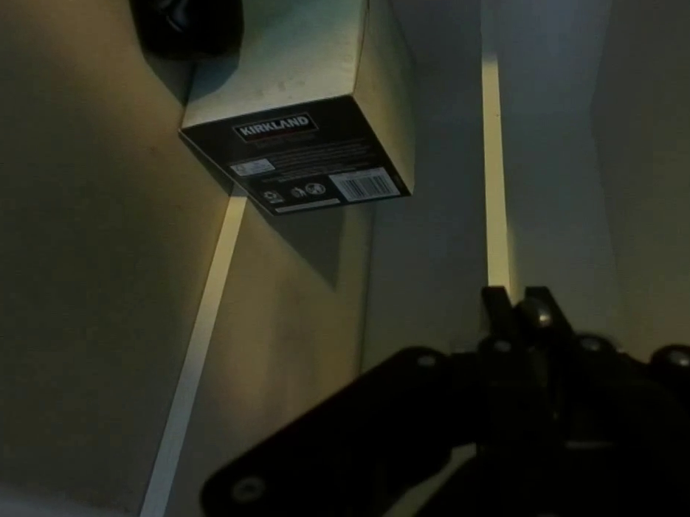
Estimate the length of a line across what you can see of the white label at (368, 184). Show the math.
Real size ~ 3.8 cm
Edge pixels: (338, 188), (392, 181)
Size in pixels = sqrt((392 - 338)**2 + (188 - 181)**2) = 54 px
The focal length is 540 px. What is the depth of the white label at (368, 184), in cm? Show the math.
Distance = focal length * real size / size in pixels = 540 * 3.8 / 54 = 38.0 cm
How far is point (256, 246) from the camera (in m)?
0.402
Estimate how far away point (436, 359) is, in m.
0.121
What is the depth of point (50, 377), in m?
0.225
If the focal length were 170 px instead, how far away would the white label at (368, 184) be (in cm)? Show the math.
Distance = focal length * real size / size in pixels = 170 * 3.8 / 54 = 12.0 cm
